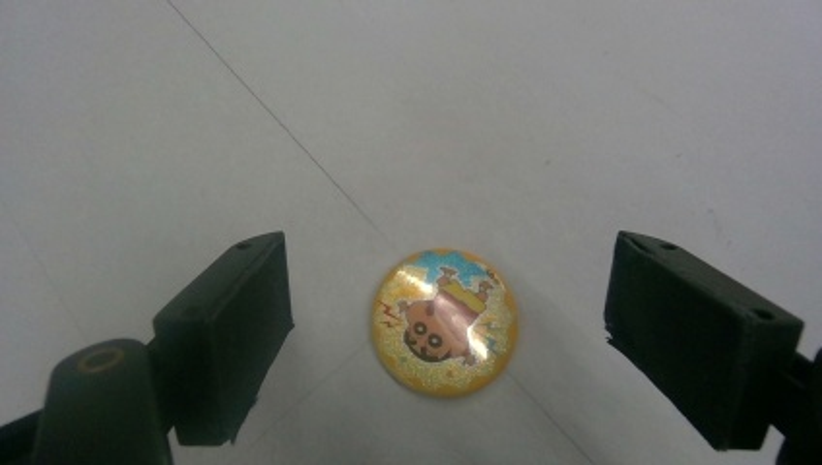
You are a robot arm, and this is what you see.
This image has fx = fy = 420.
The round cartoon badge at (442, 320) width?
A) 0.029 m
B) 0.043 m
B)
